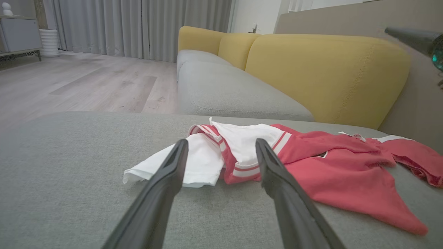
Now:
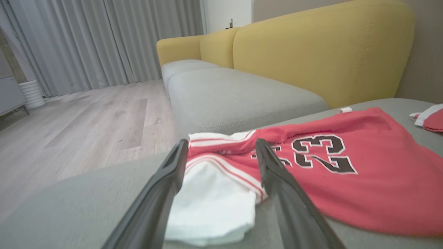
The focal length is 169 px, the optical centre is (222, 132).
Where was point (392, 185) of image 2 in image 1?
[322, 166]
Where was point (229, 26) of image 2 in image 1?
[252, 31]
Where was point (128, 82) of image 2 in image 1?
[142, 57]
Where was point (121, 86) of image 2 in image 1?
[135, 59]
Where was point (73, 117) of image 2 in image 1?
[82, 74]
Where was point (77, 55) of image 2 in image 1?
[101, 18]
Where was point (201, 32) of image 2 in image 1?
[225, 30]
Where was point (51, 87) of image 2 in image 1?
[68, 41]
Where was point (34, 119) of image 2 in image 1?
[45, 66]
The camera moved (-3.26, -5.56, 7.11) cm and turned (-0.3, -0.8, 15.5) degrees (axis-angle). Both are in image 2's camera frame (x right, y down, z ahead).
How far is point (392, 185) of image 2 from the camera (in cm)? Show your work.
Same point in image 1: (322, 166)
Lens distortion: too large to triangulate
Estimated depth: about 19.4 cm
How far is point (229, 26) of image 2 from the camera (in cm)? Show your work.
Same point in image 1: (252, 31)
Lens distortion: small
With the camera's turn undone = (252, 31) rotated by (0.3, 0.8, -15.5) degrees = (226, 25)
Shift in x = 226 - 229 = -3 px, too small to triangulate
Estimated depth: about 209.6 cm
